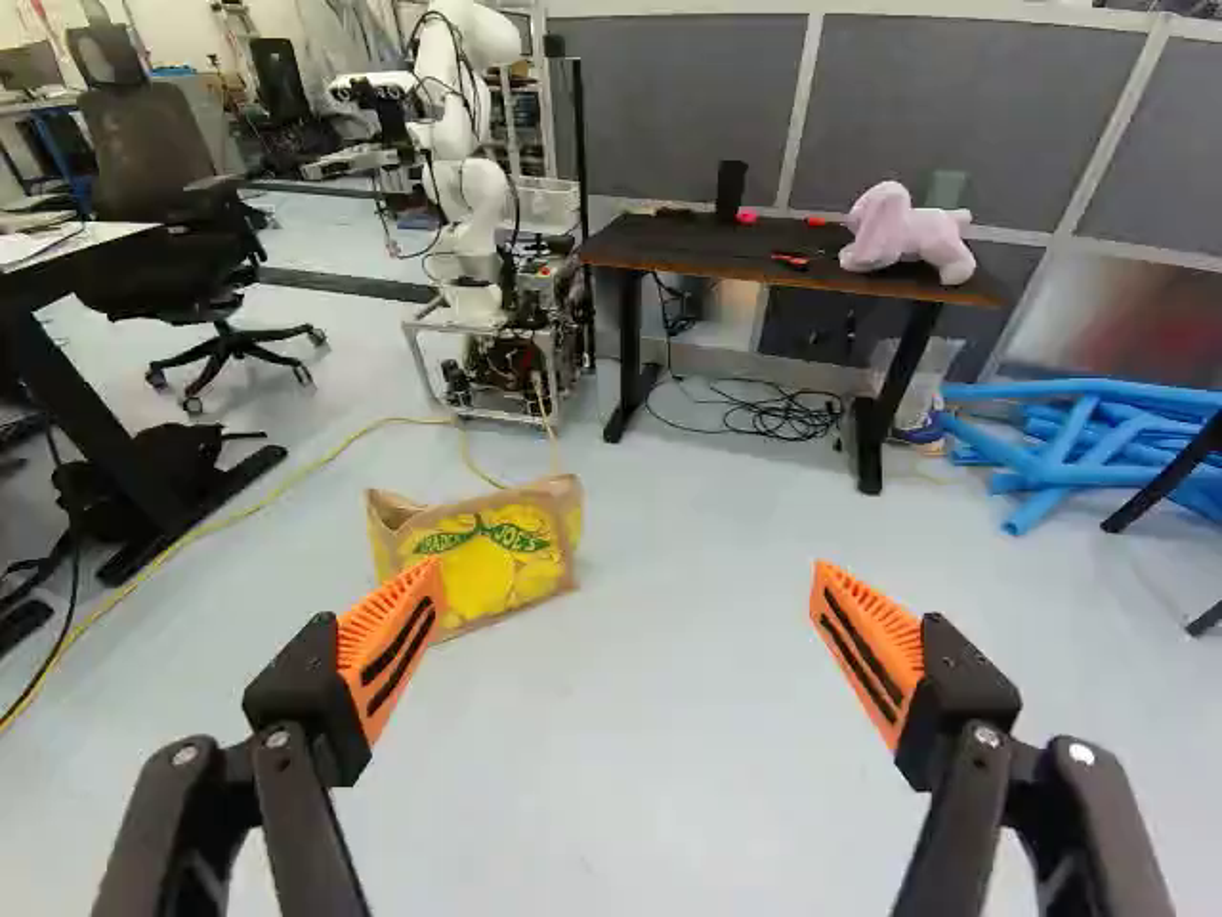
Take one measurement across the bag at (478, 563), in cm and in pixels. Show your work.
Actual size ≈ 29.4 cm
Edge pixels: (473, 499), (483, 622)
Size in the image = √((483 - 473)² + (622 - 499)²) = 123 px
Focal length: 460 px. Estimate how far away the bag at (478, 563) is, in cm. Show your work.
Depth = focal length · actual size / size in the image = 460 · 29.4 / 123 = 110.0 cm
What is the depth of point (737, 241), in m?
1.315
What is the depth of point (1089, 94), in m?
1.126
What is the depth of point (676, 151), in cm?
151.1
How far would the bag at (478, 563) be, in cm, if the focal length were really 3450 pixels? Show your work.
Depth = focal length · actual size / size in the image = 3450 · 29.4 / 123 = 824.6 cm
